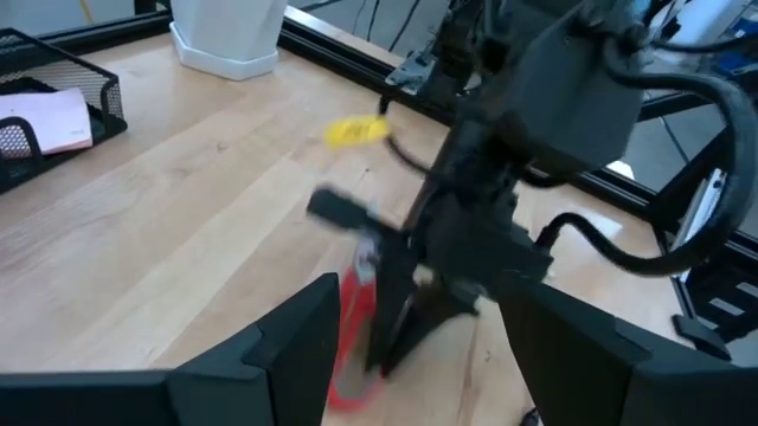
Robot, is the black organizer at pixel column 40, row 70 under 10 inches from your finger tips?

No

